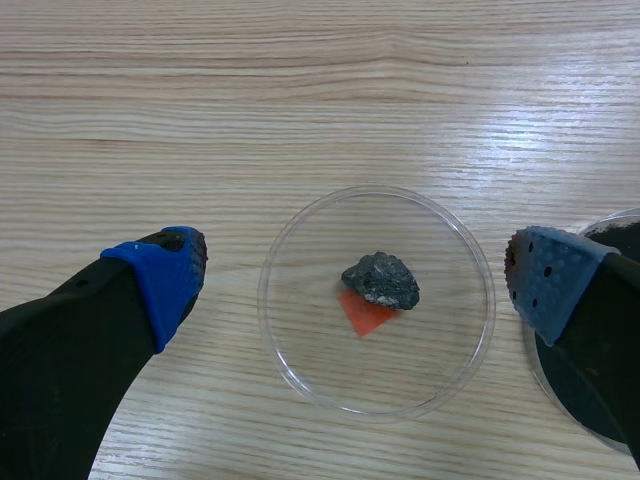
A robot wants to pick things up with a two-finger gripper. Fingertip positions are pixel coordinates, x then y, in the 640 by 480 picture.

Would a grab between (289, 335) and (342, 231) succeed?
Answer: No

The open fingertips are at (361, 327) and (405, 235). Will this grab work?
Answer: Yes

